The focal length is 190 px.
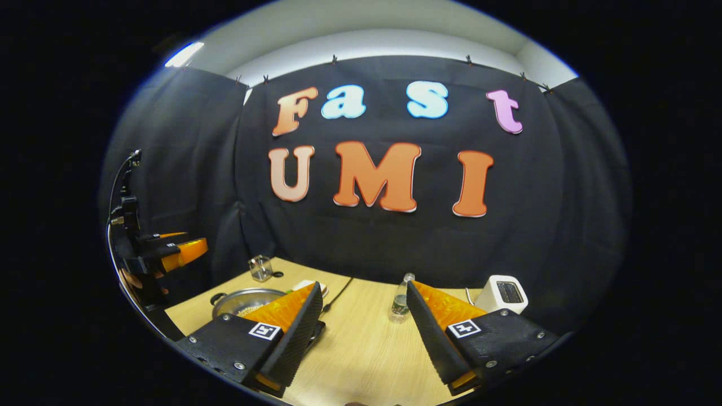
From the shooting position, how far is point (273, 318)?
0.251 feet

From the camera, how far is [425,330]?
8.0 centimetres

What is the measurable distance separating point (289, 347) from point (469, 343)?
7.4 cm

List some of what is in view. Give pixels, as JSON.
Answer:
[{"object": "white box-shaped appliance", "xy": [505, 293]}, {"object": "table", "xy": [366, 344]}, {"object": "black cable", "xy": [339, 293]}, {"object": "pot", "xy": [248, 300]}, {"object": "black flat slab", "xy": [316, 331]}, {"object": "clear bottle", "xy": [401, 299]}]

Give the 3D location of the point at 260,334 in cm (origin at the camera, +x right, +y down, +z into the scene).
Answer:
(-4.1, 5.4, 5.5)

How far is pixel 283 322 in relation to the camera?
0.075m

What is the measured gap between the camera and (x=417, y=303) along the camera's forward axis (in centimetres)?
10.0

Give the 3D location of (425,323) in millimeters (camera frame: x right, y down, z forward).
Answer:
(37, 63, 82)

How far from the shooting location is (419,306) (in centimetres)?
9.4

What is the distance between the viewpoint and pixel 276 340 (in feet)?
0.184

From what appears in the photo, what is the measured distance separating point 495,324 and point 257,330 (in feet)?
0.345

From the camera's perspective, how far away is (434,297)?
9.9cm

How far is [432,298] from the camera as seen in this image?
0.098m
